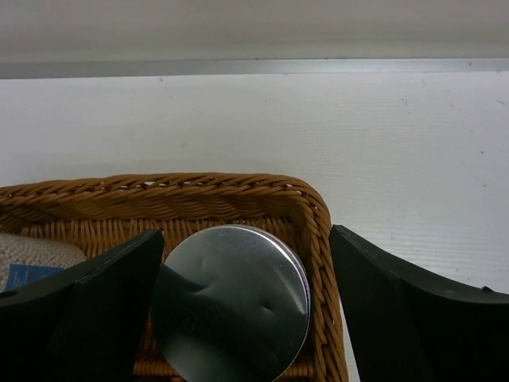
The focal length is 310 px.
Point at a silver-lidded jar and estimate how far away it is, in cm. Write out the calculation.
Location: (251, 317)
Edge pixels: (152, 303), (310, 303)
Size in the image = 310 − 152 = 158 px
Physical size ≈ 6.4 cm
Depth = focal length × physical size ÷ size in the image = 310 × 6.4 ÷ 158 = 12.6 cm
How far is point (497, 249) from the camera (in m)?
0.26
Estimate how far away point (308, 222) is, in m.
0.21
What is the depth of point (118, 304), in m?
0.10
